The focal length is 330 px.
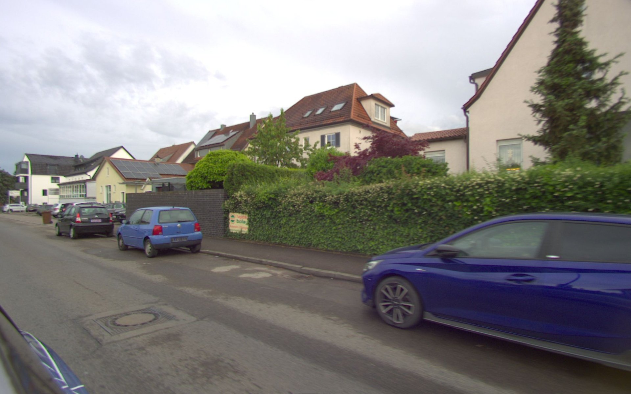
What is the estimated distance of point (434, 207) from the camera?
24.2ft

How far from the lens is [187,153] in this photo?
57.3 m

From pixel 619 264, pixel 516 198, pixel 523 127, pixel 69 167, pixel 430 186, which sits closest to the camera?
pixel 619 264

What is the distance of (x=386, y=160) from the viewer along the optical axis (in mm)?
11307

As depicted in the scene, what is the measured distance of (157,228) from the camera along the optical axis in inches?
374

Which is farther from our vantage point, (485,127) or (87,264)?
(485,127)

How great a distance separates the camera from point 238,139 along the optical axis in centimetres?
4290

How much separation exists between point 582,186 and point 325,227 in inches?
231

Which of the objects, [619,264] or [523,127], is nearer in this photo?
[619,264]

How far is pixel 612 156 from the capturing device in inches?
290

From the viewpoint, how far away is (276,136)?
2272 centimetres

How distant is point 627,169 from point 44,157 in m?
98.1

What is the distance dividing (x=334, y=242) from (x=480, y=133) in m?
9.26

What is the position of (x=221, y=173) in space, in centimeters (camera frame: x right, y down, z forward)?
(-428, -104, 1572)

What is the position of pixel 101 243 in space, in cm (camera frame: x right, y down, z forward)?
(-865, 191, 1359)

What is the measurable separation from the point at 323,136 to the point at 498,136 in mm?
14613

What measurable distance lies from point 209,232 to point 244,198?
278 cm

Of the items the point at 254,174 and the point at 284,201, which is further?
the point at 254,174

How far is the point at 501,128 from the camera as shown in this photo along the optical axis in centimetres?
1381

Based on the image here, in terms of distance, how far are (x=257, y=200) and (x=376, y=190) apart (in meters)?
4.50

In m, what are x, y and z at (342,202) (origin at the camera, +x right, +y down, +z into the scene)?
(0.88, 0.17, 9.06)

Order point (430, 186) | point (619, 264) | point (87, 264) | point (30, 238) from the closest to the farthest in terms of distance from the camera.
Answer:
point (619, 264), point (430, 186), point (87, 264), point (30, 238)

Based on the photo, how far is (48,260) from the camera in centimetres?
923
